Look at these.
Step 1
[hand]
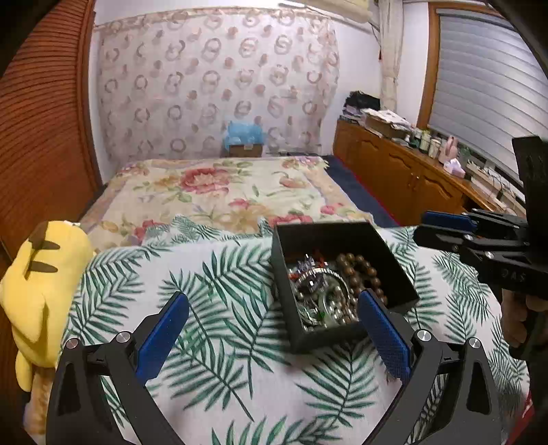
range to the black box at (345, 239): 0.26 metres
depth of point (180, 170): 1.09 metres
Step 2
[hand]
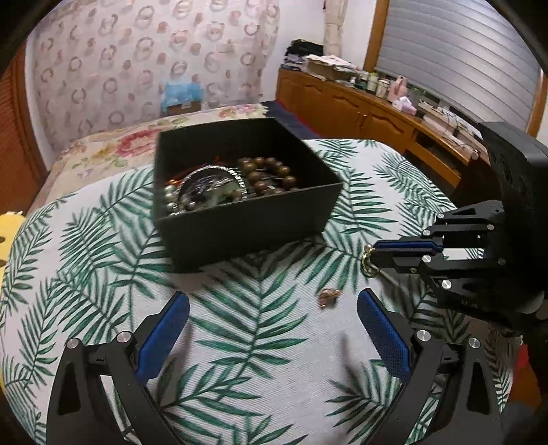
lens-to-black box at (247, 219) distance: 0.13 metres
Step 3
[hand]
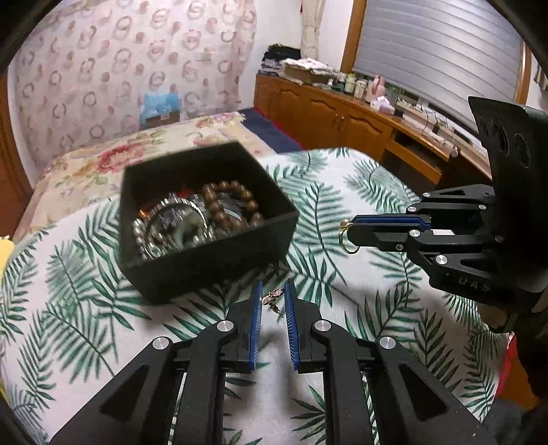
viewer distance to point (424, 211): 0.13 metres
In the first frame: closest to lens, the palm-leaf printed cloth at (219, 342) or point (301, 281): the palm-leaf printed cloth at (219, 342)
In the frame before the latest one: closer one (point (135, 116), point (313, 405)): point (313, 405)
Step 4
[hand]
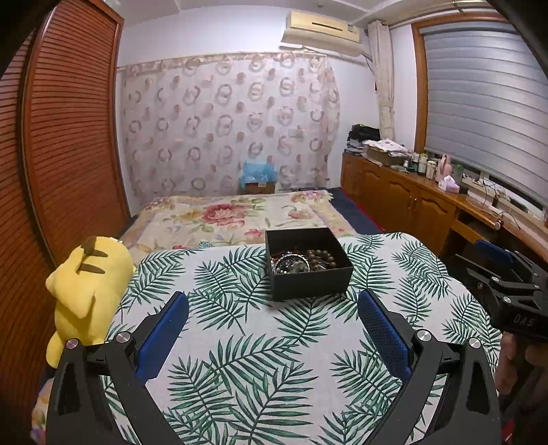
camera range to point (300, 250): 0.42 metres
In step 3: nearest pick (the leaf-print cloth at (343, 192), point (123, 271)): point (123, 271)
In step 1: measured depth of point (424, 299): 0.23 metres
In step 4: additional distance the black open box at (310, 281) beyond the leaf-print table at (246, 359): 0.08 metres
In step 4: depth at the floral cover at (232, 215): 1.25 metres
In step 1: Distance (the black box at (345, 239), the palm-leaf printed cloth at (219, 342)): 0.19 metres
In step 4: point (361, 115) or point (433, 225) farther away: point (361, 115)
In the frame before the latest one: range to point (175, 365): 0.06 metres
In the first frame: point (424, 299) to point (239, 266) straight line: 0.26 metres
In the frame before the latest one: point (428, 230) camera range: 0.11 metres
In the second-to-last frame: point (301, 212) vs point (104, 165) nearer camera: point (301, 212)
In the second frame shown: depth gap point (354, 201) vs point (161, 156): 0.06 metres
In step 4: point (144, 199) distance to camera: 2.00 metres
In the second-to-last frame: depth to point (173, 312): 0.14 metres
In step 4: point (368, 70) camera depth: 1.76 metres
